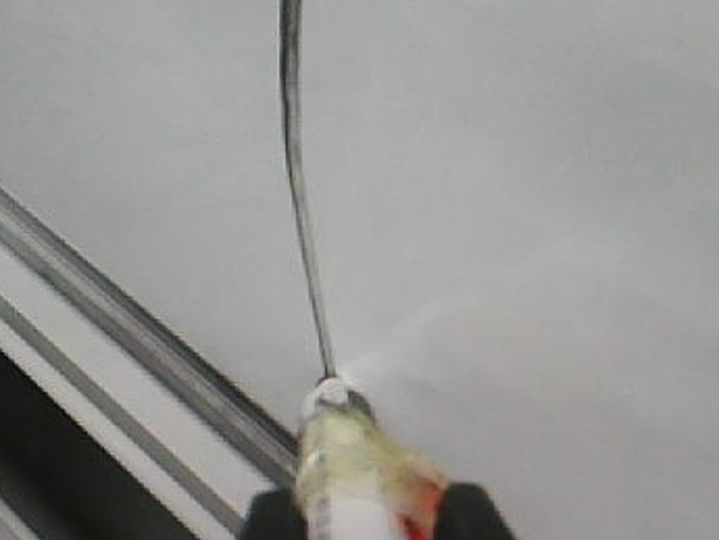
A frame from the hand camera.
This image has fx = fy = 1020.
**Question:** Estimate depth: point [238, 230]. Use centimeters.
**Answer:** 21.4 centimetres

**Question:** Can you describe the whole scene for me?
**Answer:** A smooth whitish-grey surface fills most of the view, with a thin, slightly curved dark line running down from the top edge. Two dark gripper fingers at the bottom hold a yellowish and red object whose white tip meets the line. At the lower left, a striped grey and white edge runs diagonally beside a black area.

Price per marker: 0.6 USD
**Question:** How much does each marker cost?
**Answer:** Each marker costs 0.6 USD.

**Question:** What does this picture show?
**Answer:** It shows a gripper holding a pale yellowish and red object with a white tip at the end of a dark line on a whitish-grey surface.

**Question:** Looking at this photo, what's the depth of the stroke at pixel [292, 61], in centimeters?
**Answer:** 16.9 centimetres

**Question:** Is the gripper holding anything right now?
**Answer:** Yes, it is holding a pale yellowish object with a white tip and some red on it.

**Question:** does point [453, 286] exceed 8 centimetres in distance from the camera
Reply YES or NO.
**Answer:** YES

